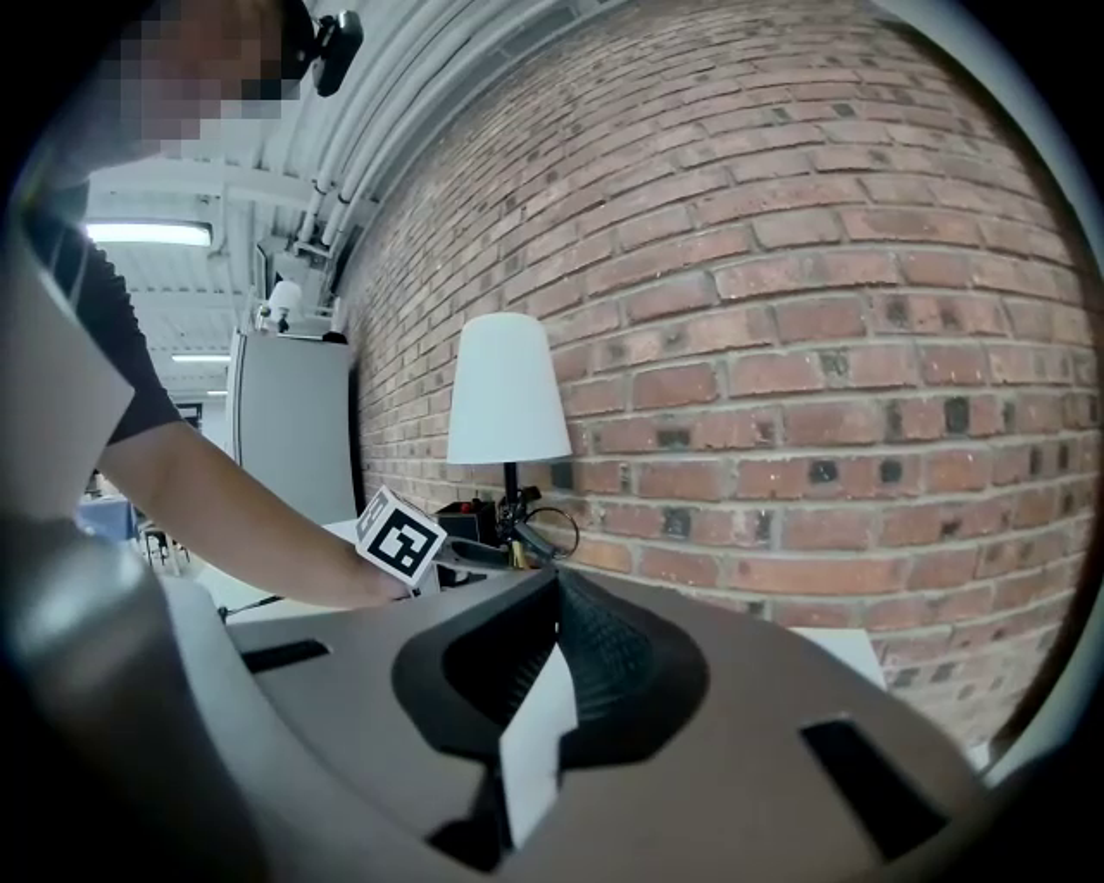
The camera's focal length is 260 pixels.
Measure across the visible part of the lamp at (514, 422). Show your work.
True size ≈ 13.8 cm
Edges: (450, 417), (565, 427)
Size in pixels = √((565 - 450)² + (427 - 417)²) = 115 px
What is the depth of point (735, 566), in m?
0.266
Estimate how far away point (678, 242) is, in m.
0.280
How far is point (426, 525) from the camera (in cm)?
23.4
